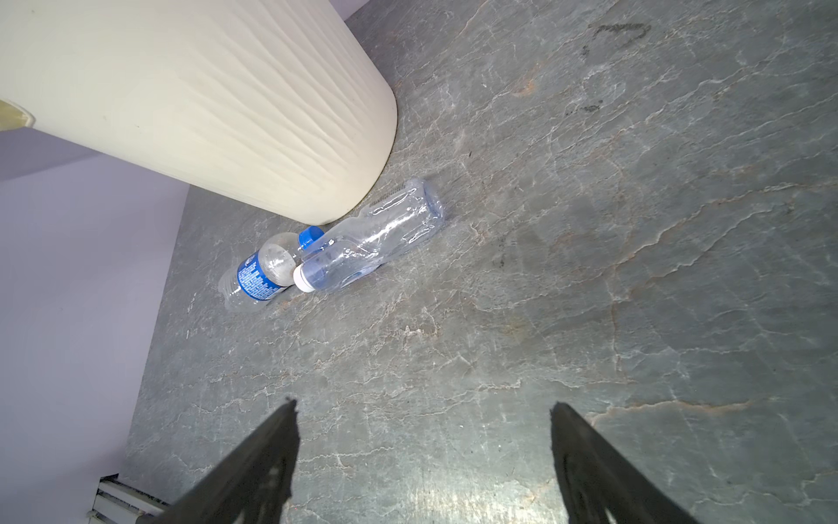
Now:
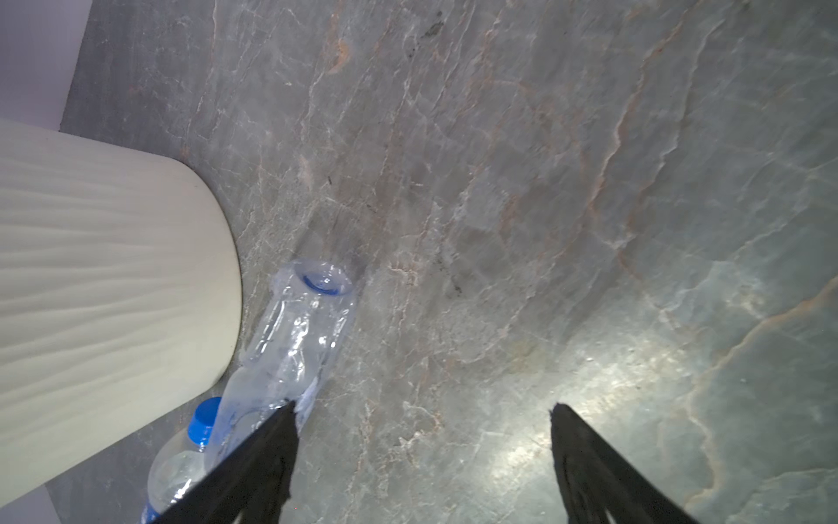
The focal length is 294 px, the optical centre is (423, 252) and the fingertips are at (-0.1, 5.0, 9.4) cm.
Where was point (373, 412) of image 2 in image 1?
[401, 301]
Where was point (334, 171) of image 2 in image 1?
[476, 150]
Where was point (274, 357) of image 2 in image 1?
[381, 220]
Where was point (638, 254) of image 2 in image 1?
[624, 312]
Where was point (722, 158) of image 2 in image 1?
[715, 289]
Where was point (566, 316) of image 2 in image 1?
[555, 320]
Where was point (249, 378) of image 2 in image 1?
[360, 223]
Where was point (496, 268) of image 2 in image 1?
[533, 265]
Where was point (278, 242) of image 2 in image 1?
[415, 169]
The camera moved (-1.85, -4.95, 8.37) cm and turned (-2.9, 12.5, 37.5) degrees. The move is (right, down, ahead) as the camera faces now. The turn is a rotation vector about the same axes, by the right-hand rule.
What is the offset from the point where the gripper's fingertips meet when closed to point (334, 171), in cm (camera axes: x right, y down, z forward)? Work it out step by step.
Match in image 1: (476, 150)
Lens distortion: small, but non-square pixels can throw off triangulation
Depth ≈ 20.6 cm
Right of the camera ≈ -6.2 cm
Down from the camera ≈ -5.3 cm
From the fingertips = (right, down, depth) − fingertips = (-6.2, -5.3, 20.6) − (-0.1, 5.0, 9.4) = (-6.1, -10.3, 11.2) cm
Would closing now pinch that exact spot? no
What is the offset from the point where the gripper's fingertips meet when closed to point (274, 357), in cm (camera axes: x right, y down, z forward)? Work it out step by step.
Match in image 1: (381, 220)
Lens distortion: small, but non-square pixels can throw off triangulation
Depth ≈ 17.0 cm
Right of the camera ≈ -8.6 cm
Down from the camera ≈ 5.7 cm
From the fingertips = (right, down, depth) − fingertips = (-8.6, 5.7, 17.0) − (-0.1, 5.0, 9.4) = (-8.5, 0.7, 7.6) cm
Would closing now pinch that exact spot? no
